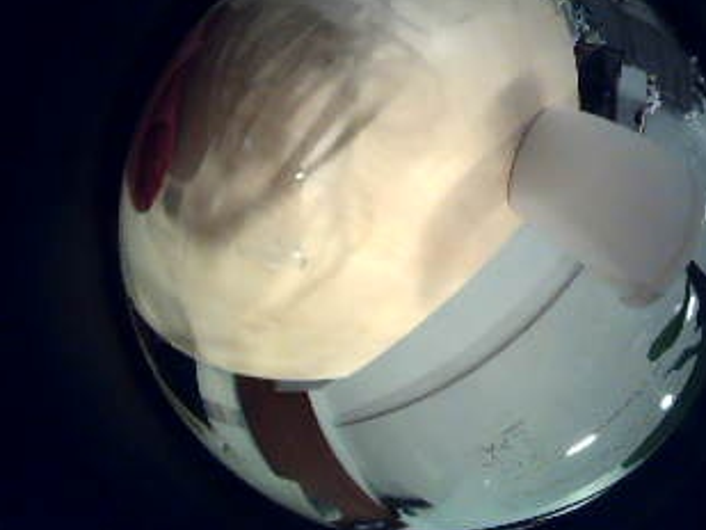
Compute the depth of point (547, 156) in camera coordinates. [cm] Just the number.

6.2

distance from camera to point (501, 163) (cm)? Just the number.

10.3

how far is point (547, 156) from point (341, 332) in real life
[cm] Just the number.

32.4

